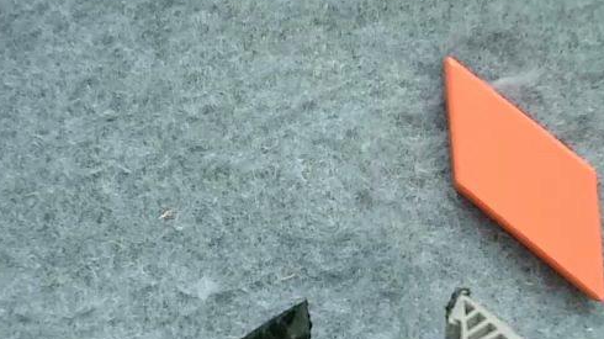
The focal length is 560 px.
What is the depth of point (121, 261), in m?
0.165
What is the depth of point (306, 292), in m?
0.157
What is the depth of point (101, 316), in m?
0.166
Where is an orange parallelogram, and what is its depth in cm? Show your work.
Position in the image: (514, 169)
Edges: (493, 217), (557, 139)
Apparent size = √((557 − 493)² + (217 − 139)²) = 101 px
Physical size ≈ 2.6 cm
Depth = focal length × physical size ÷ apparent size = 560 × 2.6 ÷ 101 = 14.4 cm
